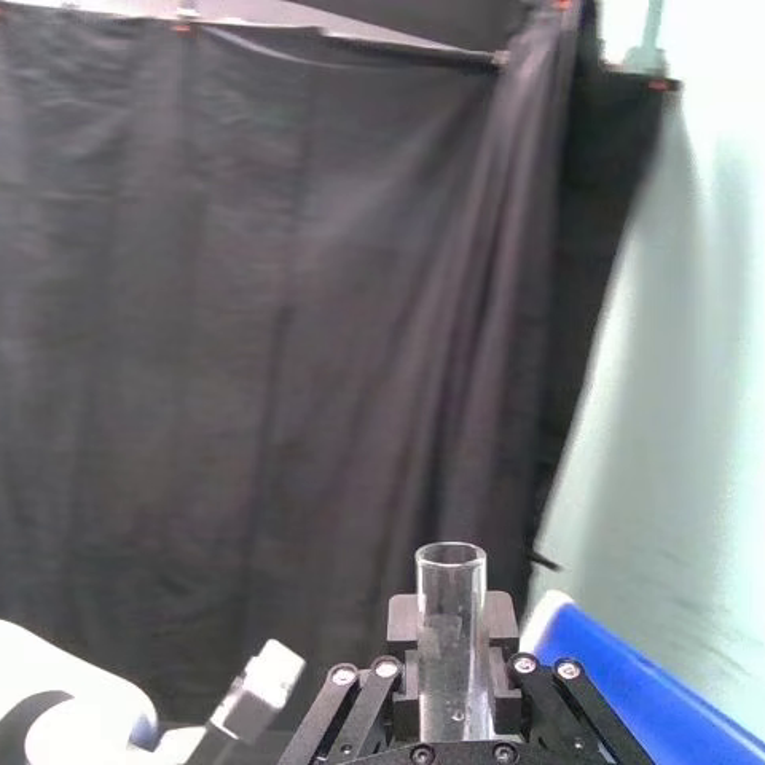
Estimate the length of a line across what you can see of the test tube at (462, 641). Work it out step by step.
Real span ≈ 1.7 cm
Edges: (417, 643), (488, 640)
Span in the image = √((488 - 417)² + (643 - 640)²) = 71 px
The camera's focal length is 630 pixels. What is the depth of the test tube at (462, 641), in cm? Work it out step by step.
Distance from the camera = focal length · real span / span in the image = 630 · 1.7 / 71 = 15.1 cm
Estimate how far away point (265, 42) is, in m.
1.287
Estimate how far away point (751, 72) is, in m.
1.061
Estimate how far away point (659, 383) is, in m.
1.170
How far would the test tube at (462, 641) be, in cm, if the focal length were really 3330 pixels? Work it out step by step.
Distance from the camera = focal length · real span / span in the image = 3330 · 1.7 / 71 = 79.7 cm
